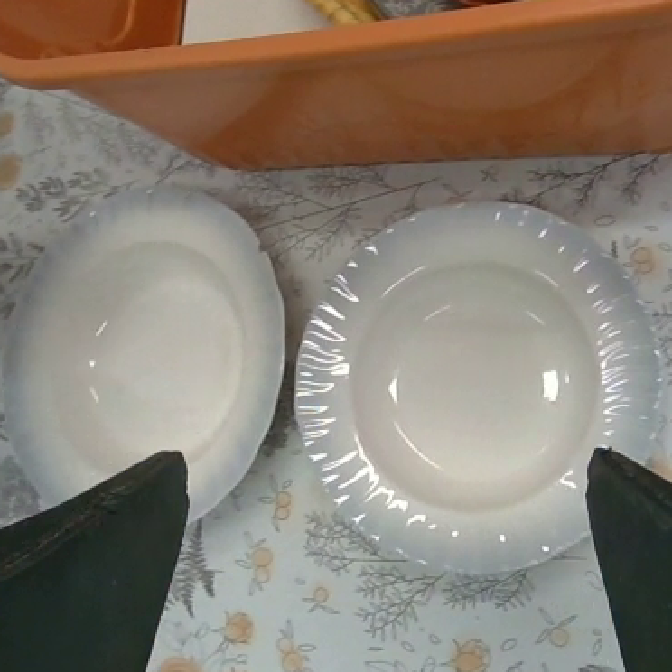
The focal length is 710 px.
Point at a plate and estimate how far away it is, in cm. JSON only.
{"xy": [477, 351], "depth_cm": 37.2}
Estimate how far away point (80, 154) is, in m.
0.51
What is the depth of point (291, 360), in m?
0.42
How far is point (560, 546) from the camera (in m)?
0.32
